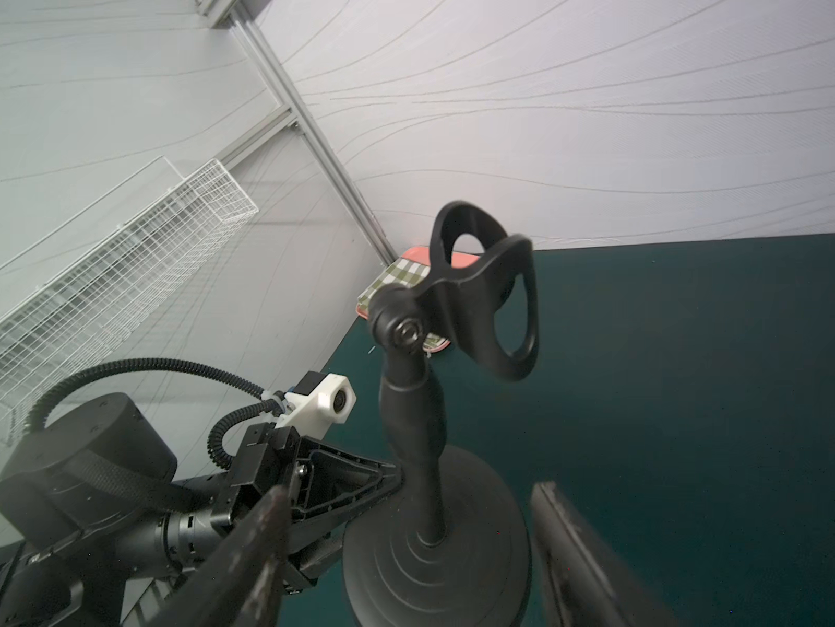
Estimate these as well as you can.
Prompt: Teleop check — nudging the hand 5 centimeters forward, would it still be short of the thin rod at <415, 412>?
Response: no

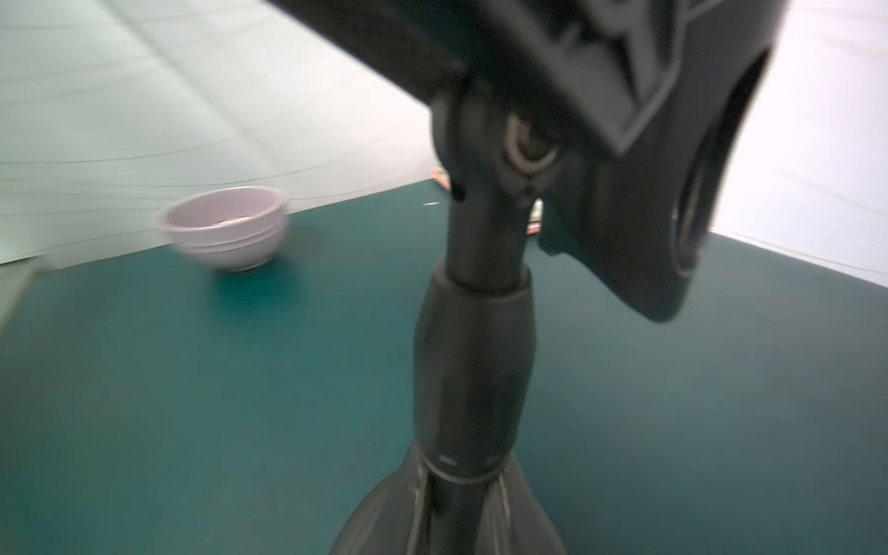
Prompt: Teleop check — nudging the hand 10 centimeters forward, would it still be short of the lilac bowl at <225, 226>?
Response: yes

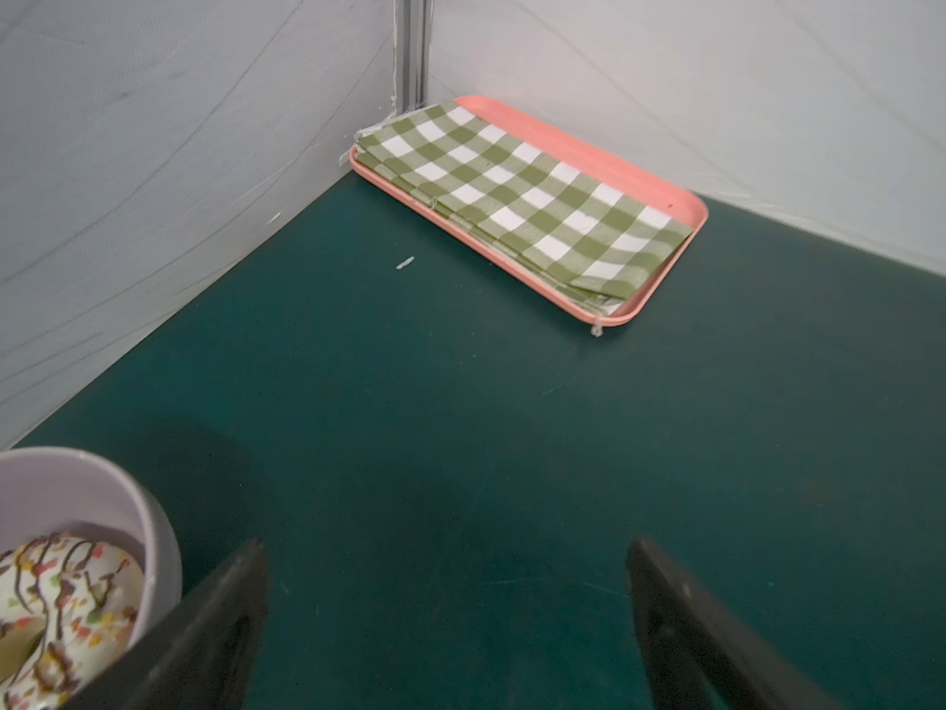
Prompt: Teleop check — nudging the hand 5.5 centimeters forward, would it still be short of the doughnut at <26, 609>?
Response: no

